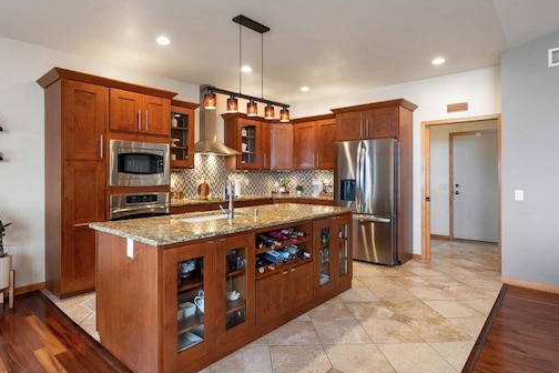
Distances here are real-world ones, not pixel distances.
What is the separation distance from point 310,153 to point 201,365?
443cm

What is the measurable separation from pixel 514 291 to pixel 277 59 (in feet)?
12.6

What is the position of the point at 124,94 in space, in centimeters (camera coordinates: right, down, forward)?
(-181, -107, 369)

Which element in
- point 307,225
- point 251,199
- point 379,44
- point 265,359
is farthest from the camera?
point 251,199

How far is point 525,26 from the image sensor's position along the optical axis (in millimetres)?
3394

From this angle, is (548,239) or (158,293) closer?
(158,293)

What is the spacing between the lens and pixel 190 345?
2117mm

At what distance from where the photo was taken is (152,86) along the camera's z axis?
4655 millimetres

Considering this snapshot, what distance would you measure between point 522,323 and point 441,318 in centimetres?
65

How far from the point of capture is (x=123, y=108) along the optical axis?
369 centimetres

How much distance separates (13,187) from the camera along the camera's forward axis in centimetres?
341

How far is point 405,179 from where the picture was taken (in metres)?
5.00

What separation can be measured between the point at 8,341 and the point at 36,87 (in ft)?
8.64

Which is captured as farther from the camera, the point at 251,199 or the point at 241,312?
the point at 251,199

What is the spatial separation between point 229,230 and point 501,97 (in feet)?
12.5

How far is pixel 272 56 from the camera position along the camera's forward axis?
3.97 meters

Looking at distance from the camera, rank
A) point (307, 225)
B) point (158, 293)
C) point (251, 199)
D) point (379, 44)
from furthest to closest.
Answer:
point (251, 199)
point (379, 44)
point (307, 225)
point (158, 293)

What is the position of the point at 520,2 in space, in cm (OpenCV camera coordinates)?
(211, -162, 293)

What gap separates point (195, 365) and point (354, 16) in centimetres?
311

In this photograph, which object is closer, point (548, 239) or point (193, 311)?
point (193, 311)

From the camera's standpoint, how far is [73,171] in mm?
3351

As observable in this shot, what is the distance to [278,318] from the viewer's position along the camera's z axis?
2833 millimetres

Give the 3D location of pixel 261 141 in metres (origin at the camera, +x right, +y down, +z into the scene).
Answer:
(-0.35, -0.85, 6.09)
